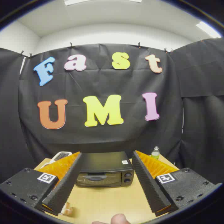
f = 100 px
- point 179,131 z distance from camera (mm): 929
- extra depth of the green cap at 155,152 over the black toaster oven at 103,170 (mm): 182
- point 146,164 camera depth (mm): 99
